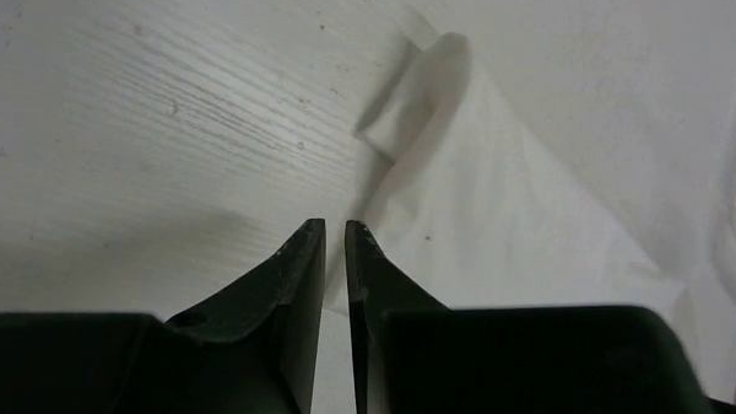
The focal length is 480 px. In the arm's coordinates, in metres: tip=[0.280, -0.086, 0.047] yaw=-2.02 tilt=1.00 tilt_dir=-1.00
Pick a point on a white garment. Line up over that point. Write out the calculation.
White garment: pixel (486, 220)
Spot straight below the gripper: (274, 217)
Error right in the image ≈ 0.116 m
Error up in the image ≈ -0.013 m
Image right, in the arm's axes = (cos(yaw), sin(yaw)) = (cos(-2.02), sin(-2.02)) = (-0.434, -0.901)
Image up, in the arm's axes = (-sin(yaw), cos(yaw)) = (0.901, -0.434)
Move = error right * image right + error up * image up = 0.116 * (-0.434, -0.901) + (-0.013) * (0.901, -0.434) = (-0.062, -0.099) m
Target = tip + move = (0.280, -0.086) + (-0.062, -0.099) = (0.218, -0.185) m
Length of the move = sqrt((-0.062)^2 + (-0.099)^2) = 0.117 m
Lined up before moving (within 0.02 m)? 0.117 >= 0.02, so no
